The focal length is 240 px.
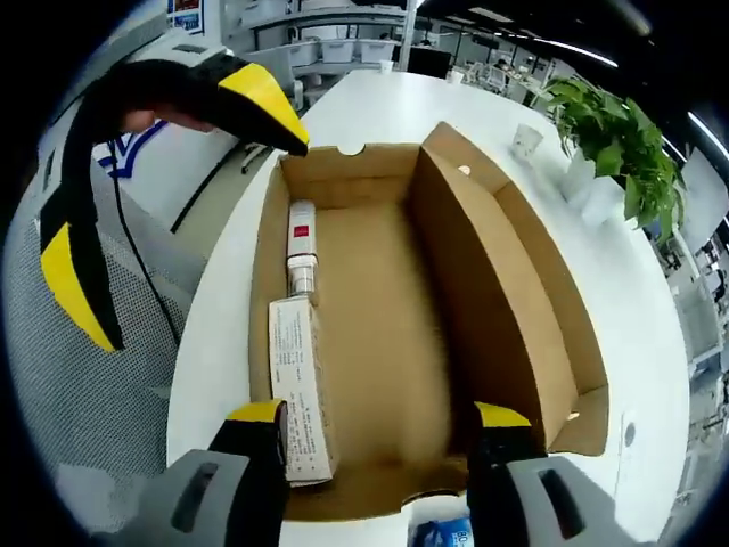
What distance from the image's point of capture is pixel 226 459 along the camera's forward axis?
0.169 feet

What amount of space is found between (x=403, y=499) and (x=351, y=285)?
0.184m

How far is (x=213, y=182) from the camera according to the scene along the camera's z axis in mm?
1497

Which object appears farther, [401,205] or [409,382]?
[401,205]

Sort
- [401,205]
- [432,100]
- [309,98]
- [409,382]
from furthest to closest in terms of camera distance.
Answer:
[309,98] > [432,100] > [401,205] > [409,382]

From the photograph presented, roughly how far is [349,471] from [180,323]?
0.801 feet

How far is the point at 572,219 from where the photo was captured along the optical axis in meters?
0.348

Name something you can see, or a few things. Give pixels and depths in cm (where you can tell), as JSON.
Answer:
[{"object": "paper cup", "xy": [525, 139], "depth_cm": 39.5}, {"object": "red-and-white tube", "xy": [301, 234], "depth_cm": 22.2}, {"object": "white printed leaflet pack", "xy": [299, 388], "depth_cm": 12.4}, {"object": "packet", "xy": [447, 532]}]

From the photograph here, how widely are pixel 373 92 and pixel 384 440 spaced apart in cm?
87.3

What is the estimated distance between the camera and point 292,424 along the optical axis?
4.44 inches

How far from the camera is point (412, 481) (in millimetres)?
109

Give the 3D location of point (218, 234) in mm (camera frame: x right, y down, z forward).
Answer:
(-1012, -380, 1263)

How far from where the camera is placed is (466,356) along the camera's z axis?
0.608ft

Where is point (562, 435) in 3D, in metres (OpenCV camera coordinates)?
(0.120, 0.092, 0.101)

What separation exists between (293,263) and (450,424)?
196 mm

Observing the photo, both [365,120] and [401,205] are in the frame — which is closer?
[401,205]

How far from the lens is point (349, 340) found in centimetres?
20.4

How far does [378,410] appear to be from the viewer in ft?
0.580
